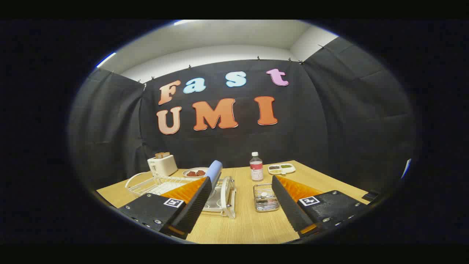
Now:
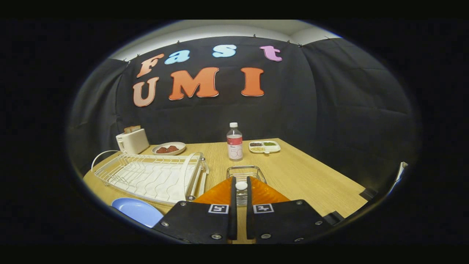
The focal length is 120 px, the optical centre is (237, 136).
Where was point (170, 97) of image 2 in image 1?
[194, 128]
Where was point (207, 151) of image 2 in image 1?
[232, 174]
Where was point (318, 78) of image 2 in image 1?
[323, 98]
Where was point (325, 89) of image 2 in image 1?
[331, 108]
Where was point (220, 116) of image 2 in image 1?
[240, 144]
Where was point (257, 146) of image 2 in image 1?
[275, 168]
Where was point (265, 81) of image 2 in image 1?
[276, 109]
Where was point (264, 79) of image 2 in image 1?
[276, 106]
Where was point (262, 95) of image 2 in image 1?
[276, 123]
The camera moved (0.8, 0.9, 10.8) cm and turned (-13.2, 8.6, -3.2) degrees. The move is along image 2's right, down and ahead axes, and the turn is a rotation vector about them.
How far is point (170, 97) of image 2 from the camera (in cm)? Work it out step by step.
Match in image 1: (194, 128)
Lens distortion: too large to triangulate
Depth ≈ 69.1 cm
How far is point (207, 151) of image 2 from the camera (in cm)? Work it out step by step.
Match in image 1: (232, 174)
Lens distortion: too large to triangulate
Depth ≈ 59.1 cm
